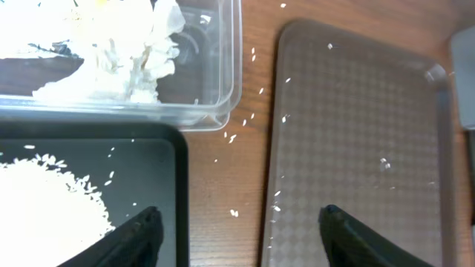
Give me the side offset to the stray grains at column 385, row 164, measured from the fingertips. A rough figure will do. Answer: 8 inches right
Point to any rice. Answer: column 44, row 193
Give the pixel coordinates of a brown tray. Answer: column 356, row 148
